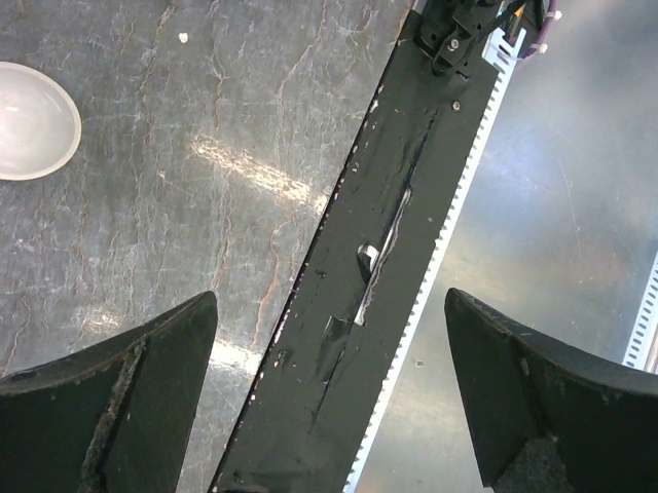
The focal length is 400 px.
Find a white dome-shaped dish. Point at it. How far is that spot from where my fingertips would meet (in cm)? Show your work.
Where the fingertips would meet: pixel (330, 298), depth ≈ 14.9 cm
White dome-shaped dish: pixel (39, 117), depth ≈ 23.5 cm
Forward = object depth - fingertip depth = 23.5 - 14.9 = 8.6 cm
Right of the fingertips ≈ -17.2 cm
Down from the fingertips ≈ -9.6 cm
Distance = √(forward² + right² + down²) = √(8.6² + (-17.2)² + (-9.6)²) = 21.5 cm
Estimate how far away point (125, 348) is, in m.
0.090
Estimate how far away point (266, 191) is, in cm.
31.5
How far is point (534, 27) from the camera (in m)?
0.423
